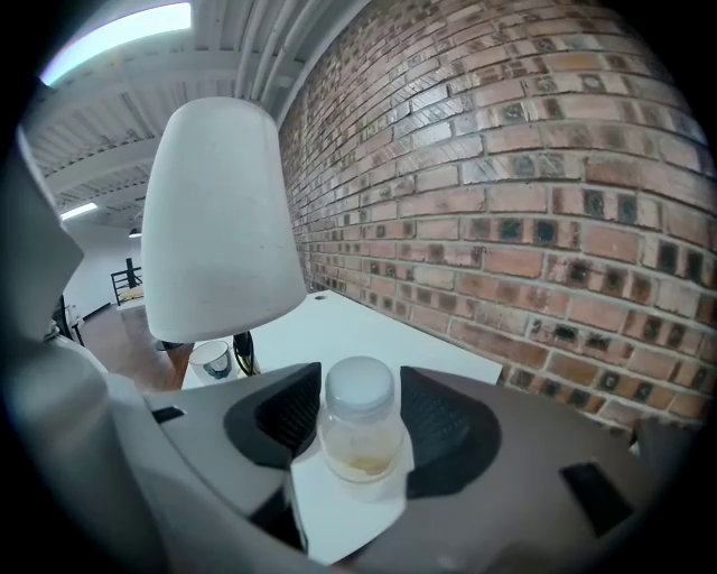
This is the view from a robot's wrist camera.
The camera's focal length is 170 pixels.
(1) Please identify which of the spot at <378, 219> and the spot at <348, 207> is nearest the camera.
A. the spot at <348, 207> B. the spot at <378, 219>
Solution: B.
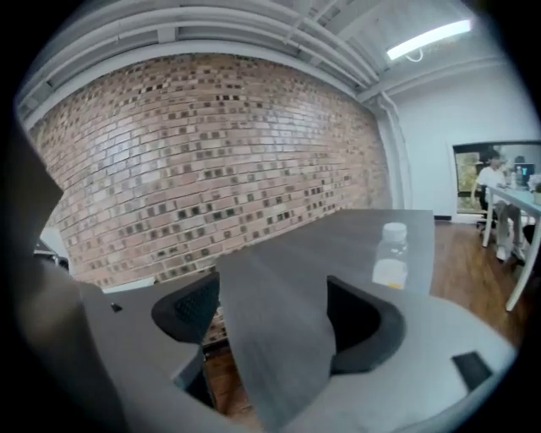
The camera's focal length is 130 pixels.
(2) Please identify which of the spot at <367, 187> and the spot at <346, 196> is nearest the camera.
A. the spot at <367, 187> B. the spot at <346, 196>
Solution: B.
